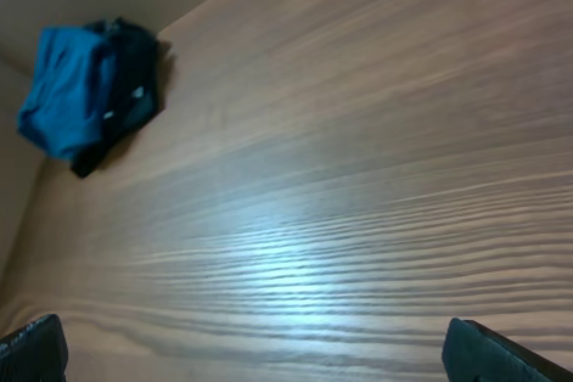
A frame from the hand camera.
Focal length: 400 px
Prompt: Is a leftward sweep from the image centre the one that risks meeting the black garment at (134, 100)? Return JSON.
Response: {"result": "yes"}

Prompt: If the black garment at (134, 100) is the target, which direction of camera turn would correct the aim, left or right? Return JSON.
Response: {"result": "left"}

Prompt: Would lifting the blue cloth at (63, 108) straight up in the picture leave it on the right side of the image? Return JSON.
Response: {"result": "no"}

